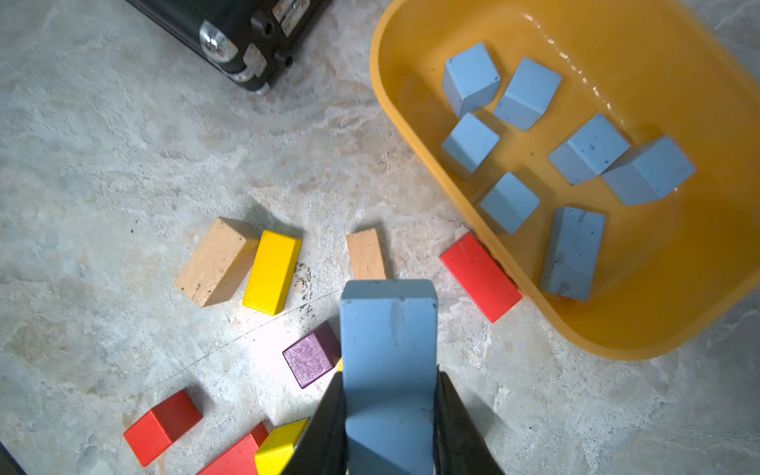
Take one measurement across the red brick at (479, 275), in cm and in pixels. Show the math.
Physical size ≈ 6.0 cm
Edge pixels: (454, 244), (508, 310)
Size in pixels = √((508 − 454)² + (310 − 244)²) = 85 px
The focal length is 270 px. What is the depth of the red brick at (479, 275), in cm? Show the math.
Distance = focal length × physical size / size in pixels = 270 × 6.0 / 85 = 19.1 cm
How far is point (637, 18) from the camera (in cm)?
16.7
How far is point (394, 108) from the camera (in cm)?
15.8
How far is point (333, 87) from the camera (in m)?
0.23
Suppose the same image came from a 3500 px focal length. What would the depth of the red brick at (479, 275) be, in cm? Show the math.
Distance = focal length × physical size / size in pixels = 3500 × 6.0 / 85 = 247.1 cm
